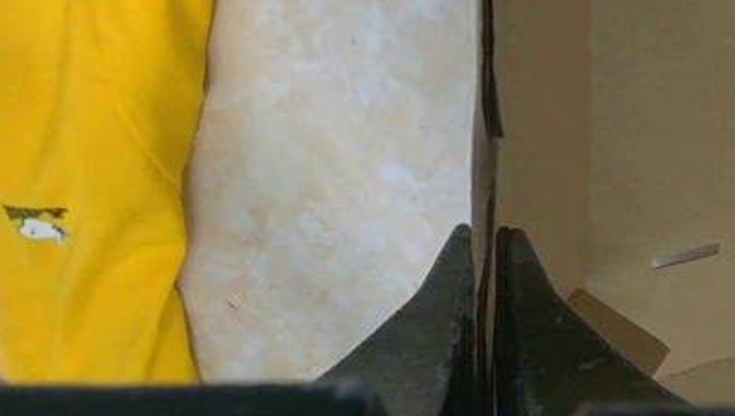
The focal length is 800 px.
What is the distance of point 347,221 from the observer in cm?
41.9

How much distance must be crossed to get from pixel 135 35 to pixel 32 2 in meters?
0.063

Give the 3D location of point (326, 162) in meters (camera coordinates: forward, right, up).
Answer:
(0.410, -0.019, 0.023)

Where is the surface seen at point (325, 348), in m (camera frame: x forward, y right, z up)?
(0.480, -0.023, -0.081)

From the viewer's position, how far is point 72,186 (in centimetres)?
43.7

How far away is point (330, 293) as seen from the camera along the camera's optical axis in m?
0.446

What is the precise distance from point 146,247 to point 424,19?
0.215 metres

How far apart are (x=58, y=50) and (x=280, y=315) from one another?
18.3 centimetres

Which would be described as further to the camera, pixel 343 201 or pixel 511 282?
pixel 343 201

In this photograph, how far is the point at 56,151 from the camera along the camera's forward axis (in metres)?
0.424

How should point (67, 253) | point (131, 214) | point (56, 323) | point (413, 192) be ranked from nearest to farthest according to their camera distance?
1. point (413, 192)
2. point (131, 214)
3. point (67, 253)
4. point (56, 323)

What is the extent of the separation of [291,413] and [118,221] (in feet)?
1.413

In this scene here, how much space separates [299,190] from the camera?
0.428 m

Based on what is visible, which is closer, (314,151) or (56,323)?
(314,151)

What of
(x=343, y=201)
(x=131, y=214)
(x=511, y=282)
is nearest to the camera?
(x=511, y=282)

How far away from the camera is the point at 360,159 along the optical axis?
0.398 m

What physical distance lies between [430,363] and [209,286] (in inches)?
16.66

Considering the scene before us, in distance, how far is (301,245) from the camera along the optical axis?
443 mm

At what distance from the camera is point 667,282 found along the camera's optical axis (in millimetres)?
285

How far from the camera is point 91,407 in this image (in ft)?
0.118

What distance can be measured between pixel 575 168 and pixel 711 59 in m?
0.061

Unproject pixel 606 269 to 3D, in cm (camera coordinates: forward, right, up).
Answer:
(27.7, 8.5, -2.2)

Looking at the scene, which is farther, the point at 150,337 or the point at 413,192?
the point at 150,337
